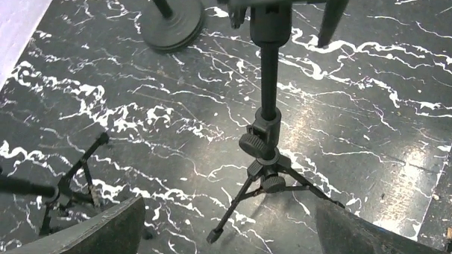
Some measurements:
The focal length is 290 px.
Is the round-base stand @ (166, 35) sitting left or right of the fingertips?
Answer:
left
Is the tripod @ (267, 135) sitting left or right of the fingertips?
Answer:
right
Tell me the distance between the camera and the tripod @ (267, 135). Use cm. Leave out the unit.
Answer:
23.2
